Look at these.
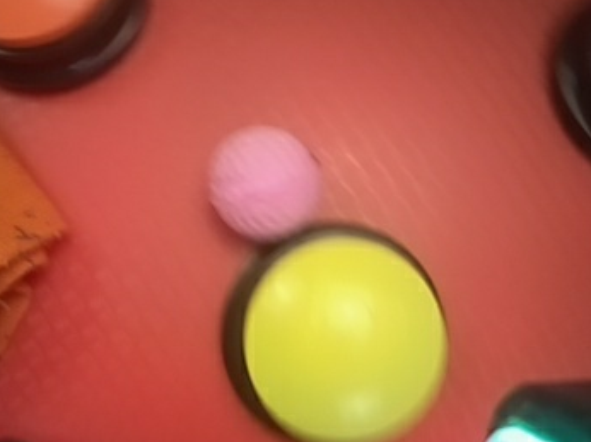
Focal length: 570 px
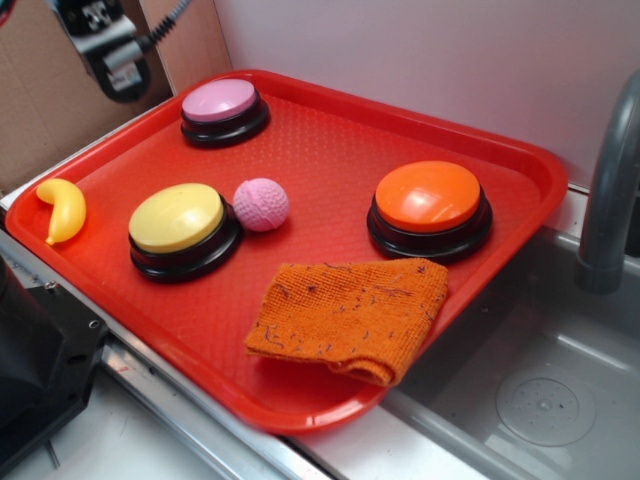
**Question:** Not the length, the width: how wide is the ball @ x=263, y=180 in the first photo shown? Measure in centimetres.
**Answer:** 4.3 centimetres

